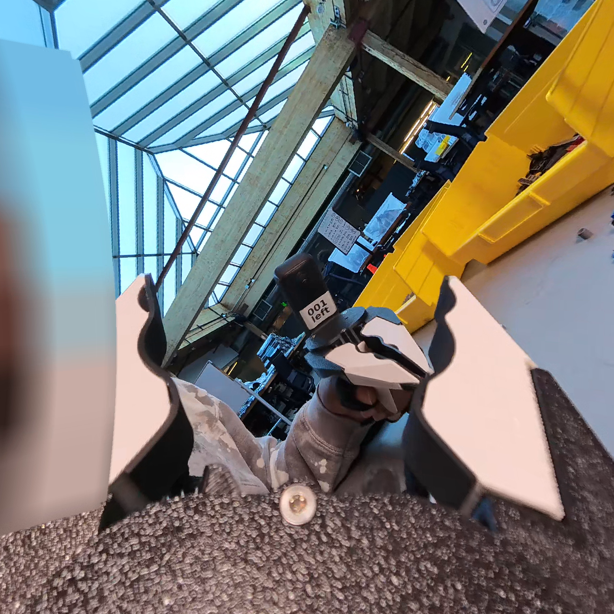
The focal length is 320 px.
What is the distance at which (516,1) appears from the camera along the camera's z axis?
4.506 m

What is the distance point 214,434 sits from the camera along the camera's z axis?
0.411 meters

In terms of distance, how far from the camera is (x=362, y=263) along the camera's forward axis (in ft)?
10.655

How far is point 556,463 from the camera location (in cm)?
6.4

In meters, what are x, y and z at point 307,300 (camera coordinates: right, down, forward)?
(0.000, -0.007, 0.334)

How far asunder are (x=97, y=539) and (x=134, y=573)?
1.1cm

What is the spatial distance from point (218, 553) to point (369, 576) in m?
0.022

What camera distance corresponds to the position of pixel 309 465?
384 millimetres

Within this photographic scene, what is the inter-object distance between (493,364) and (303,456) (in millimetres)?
348

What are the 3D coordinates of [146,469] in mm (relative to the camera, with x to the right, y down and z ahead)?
(-32, 32, 62)

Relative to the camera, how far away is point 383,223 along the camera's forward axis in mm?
3015

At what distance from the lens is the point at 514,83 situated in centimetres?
384.8

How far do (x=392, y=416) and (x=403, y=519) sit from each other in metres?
0.300

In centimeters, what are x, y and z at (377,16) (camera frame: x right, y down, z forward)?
(106.8, -445.2, 482.8)

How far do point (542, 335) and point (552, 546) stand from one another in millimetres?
249

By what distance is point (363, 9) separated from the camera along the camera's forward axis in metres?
4.677

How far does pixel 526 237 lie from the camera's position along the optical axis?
386mm

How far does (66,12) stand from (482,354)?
212.38 inches
